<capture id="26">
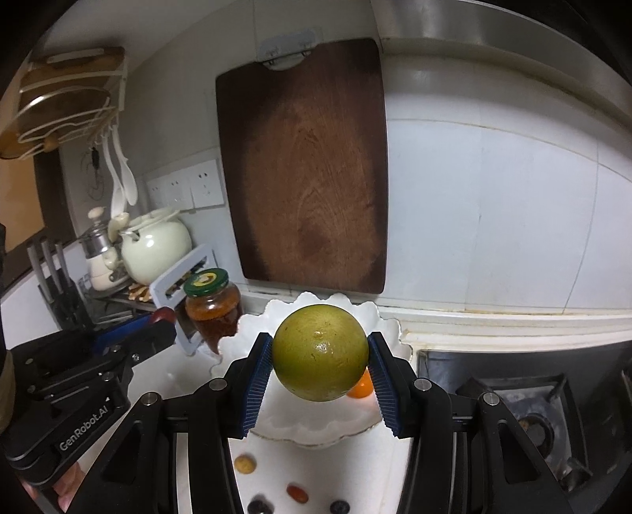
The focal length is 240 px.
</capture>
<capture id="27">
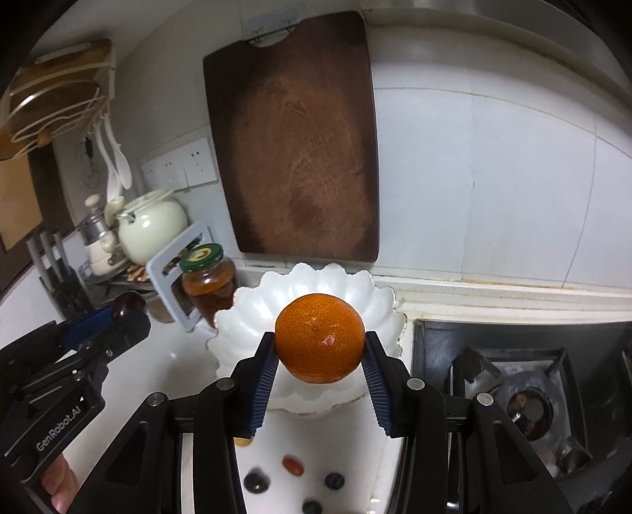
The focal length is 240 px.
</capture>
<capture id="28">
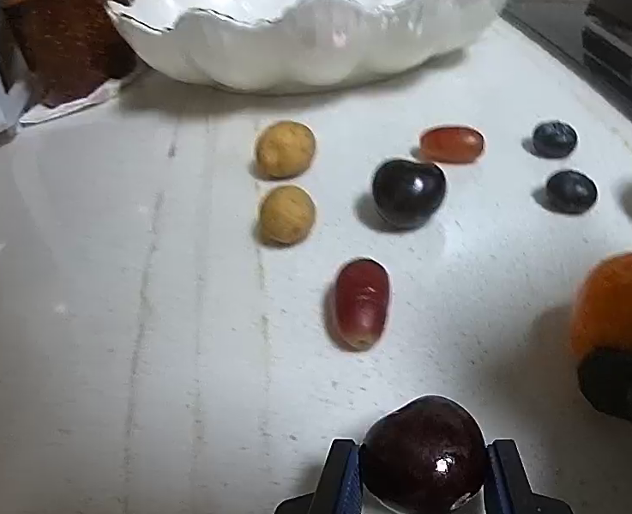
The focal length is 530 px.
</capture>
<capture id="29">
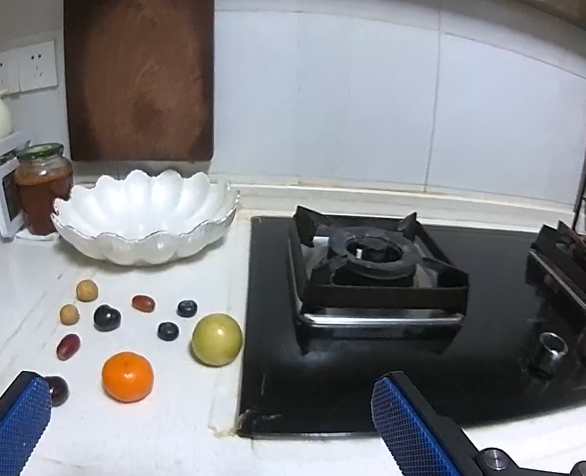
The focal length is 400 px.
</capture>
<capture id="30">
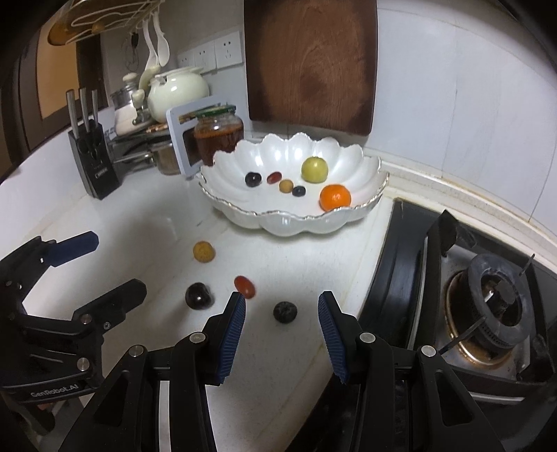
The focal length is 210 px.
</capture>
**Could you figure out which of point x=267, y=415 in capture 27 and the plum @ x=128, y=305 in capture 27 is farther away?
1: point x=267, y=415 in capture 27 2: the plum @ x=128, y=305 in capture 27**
1

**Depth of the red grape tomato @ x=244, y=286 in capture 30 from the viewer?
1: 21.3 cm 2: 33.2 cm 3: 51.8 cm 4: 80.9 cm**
1

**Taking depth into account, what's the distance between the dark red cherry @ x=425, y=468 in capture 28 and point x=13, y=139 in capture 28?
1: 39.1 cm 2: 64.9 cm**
1

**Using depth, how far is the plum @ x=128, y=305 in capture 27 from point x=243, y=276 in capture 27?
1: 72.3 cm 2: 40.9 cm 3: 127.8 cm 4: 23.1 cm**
2

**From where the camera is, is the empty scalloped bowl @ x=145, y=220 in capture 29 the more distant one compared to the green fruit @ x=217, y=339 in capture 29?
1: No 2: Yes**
2

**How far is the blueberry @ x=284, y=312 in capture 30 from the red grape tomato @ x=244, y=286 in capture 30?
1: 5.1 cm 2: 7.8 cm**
1

